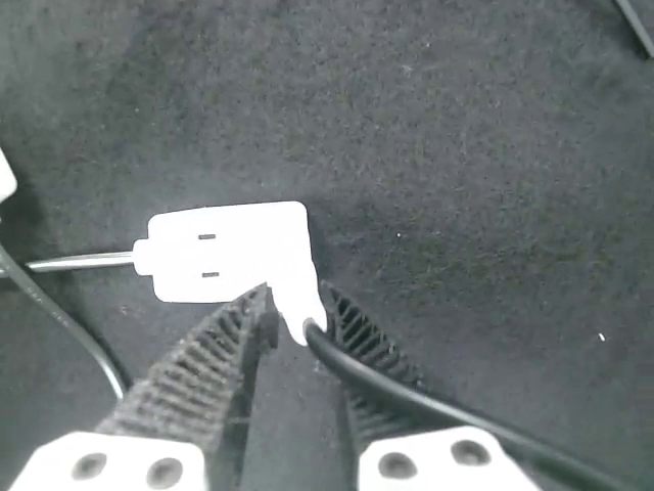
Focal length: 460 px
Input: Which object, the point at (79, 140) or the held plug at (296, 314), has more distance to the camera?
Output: point at (79, 140)
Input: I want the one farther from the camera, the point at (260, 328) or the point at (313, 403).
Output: point at (313, 403)
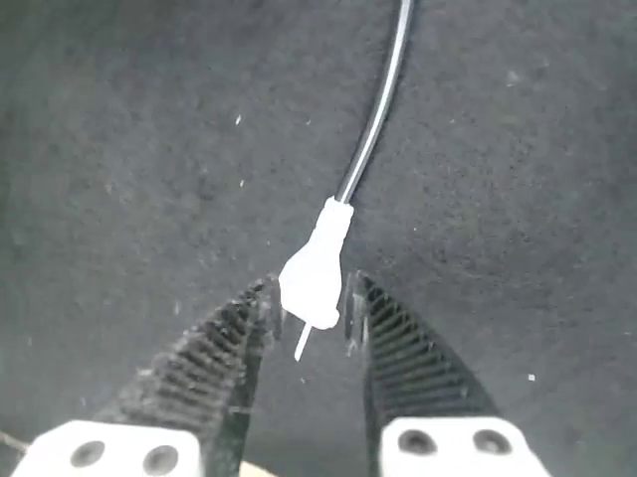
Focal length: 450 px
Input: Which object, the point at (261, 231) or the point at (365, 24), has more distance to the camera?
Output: point at (261, 231)
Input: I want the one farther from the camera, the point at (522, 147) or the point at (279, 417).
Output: point at (279, 417)
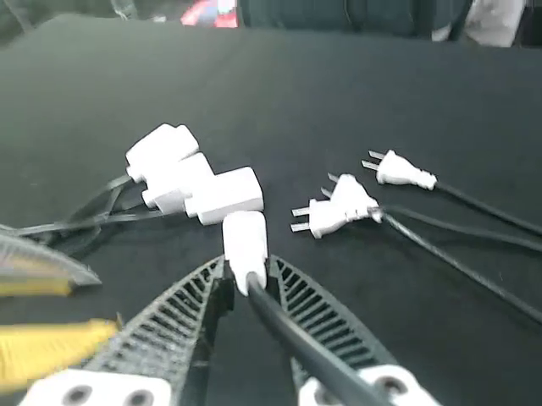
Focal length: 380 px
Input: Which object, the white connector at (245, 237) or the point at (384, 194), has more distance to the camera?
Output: point at (384, 194)
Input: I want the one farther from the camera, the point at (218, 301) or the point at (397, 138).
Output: point at (397, 138)
